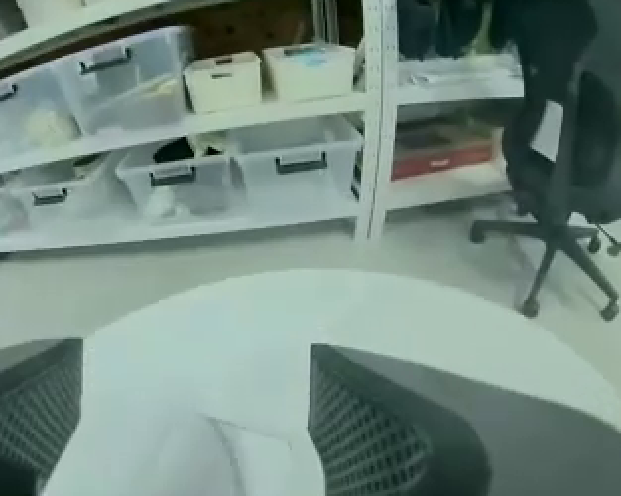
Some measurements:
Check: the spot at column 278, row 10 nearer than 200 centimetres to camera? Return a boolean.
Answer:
true
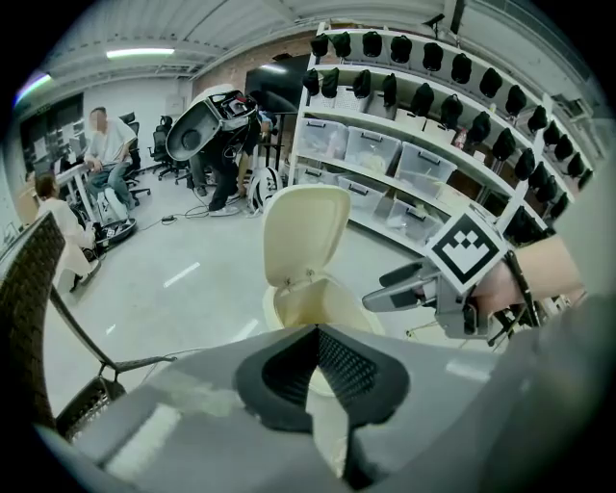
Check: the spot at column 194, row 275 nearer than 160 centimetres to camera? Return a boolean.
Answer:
true
